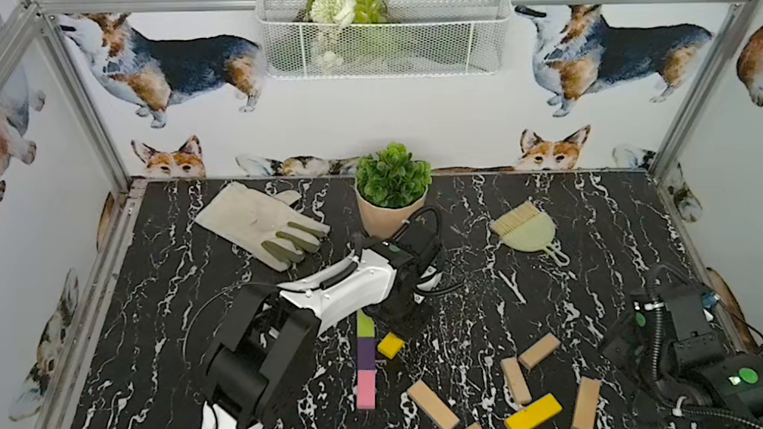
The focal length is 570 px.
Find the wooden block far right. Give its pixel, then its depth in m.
(586, 405), 0.903 m
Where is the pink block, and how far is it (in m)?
(366, 380), 0.933 m
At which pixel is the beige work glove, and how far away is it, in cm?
(263, 225), 115.5 cm
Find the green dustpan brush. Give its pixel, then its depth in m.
(530, 228), 1.145 m
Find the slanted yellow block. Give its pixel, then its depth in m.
(544, 408), 0.896 m
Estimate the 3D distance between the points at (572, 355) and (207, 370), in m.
0.644
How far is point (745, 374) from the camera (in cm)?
52.5
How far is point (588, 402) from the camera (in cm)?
91.0
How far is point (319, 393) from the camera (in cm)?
92.8
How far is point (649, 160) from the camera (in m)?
1.268
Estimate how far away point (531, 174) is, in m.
1.258
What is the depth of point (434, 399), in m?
0.910
